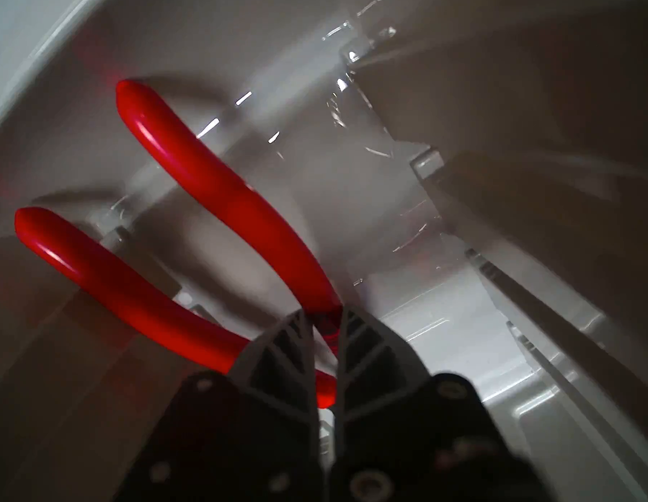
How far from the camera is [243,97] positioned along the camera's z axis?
0.114 m

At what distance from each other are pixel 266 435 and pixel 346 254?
0.276 ft

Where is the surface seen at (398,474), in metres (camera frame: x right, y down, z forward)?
(0.012, 0.038, 0.057)

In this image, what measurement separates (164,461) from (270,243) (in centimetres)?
6.5

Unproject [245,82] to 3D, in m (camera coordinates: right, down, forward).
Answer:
(-0.026, -0.056, 0.111)

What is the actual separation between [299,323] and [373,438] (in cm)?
5.1

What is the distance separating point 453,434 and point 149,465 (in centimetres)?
5.7

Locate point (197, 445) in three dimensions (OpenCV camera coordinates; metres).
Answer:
(-0.024, 0.037, 0.065)

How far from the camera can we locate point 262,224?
0.355 ft

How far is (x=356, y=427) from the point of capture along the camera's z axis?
0.070 metres

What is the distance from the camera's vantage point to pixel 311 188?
0.129 m

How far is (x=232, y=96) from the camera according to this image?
11.4cm

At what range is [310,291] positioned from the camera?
116 mm

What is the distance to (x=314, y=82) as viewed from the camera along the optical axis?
0.112 m

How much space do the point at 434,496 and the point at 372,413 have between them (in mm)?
23

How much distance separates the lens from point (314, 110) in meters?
0.116

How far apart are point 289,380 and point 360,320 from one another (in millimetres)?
32

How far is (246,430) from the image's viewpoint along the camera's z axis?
6.9 cm
